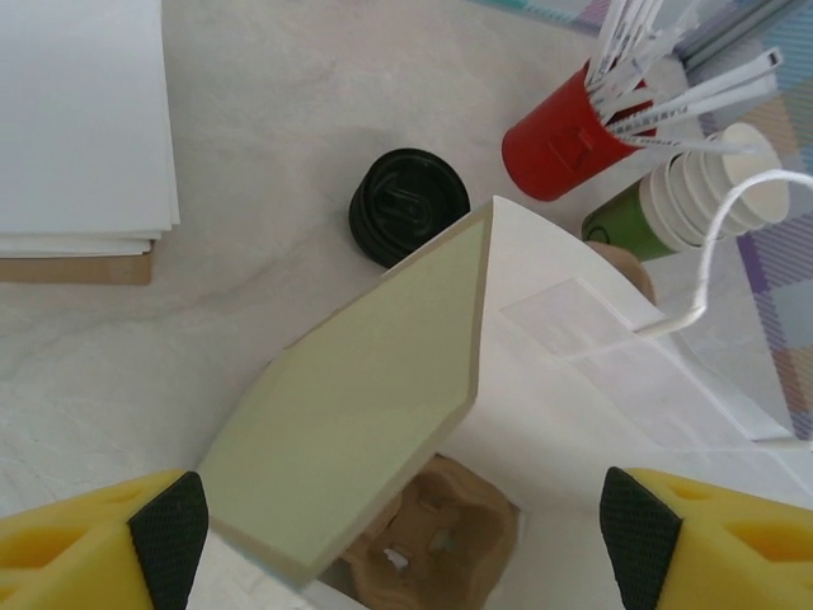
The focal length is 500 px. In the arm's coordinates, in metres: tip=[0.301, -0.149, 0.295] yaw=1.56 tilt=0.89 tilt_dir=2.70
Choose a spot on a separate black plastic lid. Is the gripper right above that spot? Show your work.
Separate black plastic lid: pixel (410, 196)
Where the gripper would land: (371, 493)
Offset right in the image ≈ 0.127 m
Offset up in the image ≈ 0.219 m
Image right, in the arm's axes = (cos(yaw), sin(yaw)) = (cos(1.56), sin(1.56)) = (0.011, 1.000)
Image up, in the arm's axes = (-sin(yaw), cos(yaw)) = (-1.000, 0.011)
Move = offset right × image right + offset up × image up = 0.127 × (0.011, 1.000) + 0.219 × (-1.000, 0.011) = (-0.218, 0.129) m
Goal = tip + move = (0.301, -0.149) + (-0.218, 0.129) = (0.083, -0.020) m
Distance to move = √((-0.218)² + 0.129²) = 0.253 m
Lined up (within 0.02 m)? 0.253 ≥ 0.02, so no
